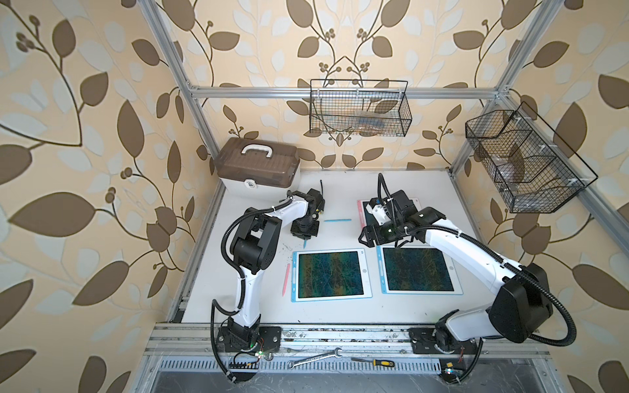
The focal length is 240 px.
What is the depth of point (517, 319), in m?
0.419
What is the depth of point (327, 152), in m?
1.180
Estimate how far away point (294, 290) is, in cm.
86.1
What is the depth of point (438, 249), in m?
0.567
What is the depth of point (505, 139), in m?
0.868
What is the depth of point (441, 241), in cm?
53.9
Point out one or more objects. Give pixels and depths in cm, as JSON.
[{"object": "silver wrench", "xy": [316, 359], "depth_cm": 72.3}, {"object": "yellow black handle screwdriver", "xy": [376, 362], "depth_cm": 71.2}]
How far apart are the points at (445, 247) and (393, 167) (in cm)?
77.1
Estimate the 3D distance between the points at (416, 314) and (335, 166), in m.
0.752
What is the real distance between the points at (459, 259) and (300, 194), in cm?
47.1
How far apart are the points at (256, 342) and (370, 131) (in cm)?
77.4
